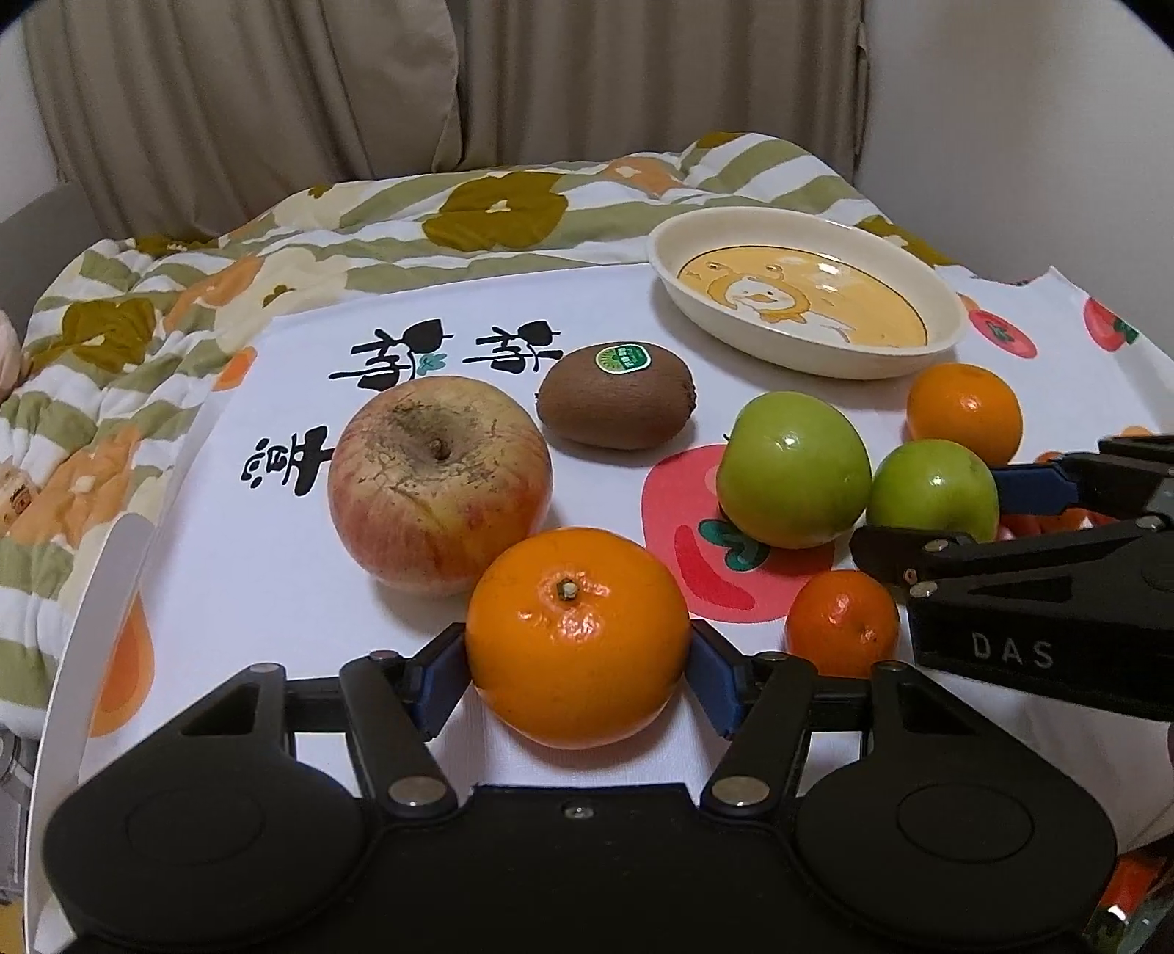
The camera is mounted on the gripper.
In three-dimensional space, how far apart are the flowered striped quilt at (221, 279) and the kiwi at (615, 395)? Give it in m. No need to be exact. about 1.00 metres
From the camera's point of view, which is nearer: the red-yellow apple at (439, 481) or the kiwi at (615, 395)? the red-yellow apple
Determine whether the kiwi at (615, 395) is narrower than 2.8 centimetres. no
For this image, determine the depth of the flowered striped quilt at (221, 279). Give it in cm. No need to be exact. about 81 centimetres
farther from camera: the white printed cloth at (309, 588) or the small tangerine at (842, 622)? the white printed cloth
